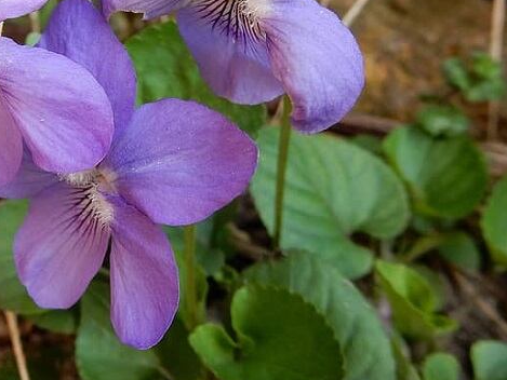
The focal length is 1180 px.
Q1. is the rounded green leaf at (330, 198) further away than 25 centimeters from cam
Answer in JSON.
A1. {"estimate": false}

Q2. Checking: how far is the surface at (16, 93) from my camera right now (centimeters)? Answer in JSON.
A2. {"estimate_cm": 7.7}

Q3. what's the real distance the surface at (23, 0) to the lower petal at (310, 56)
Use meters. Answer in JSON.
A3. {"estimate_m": 0.019}

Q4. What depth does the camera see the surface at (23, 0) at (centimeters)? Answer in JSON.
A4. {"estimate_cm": 7.8}

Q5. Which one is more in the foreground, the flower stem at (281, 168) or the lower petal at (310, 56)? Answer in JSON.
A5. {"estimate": "lower petal"}

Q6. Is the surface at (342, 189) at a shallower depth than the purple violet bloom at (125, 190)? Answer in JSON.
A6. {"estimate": false}

